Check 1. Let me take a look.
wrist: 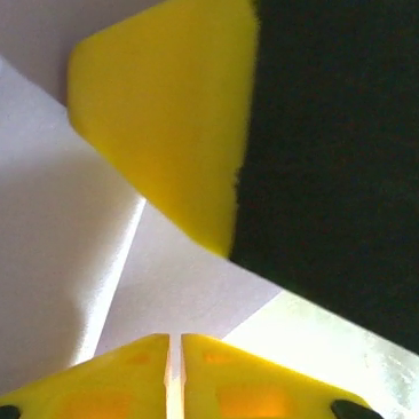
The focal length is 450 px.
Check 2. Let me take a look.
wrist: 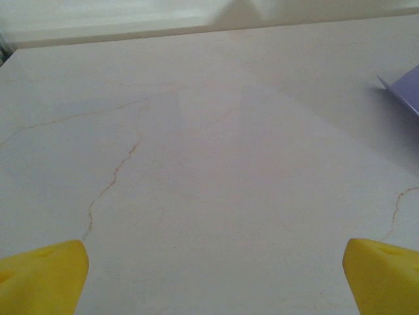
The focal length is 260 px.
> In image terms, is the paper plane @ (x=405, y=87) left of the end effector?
No.
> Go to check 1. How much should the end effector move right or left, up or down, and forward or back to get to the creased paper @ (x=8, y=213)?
Left 30 millimeters; up 33 millimeters; forward 2 millimeters.
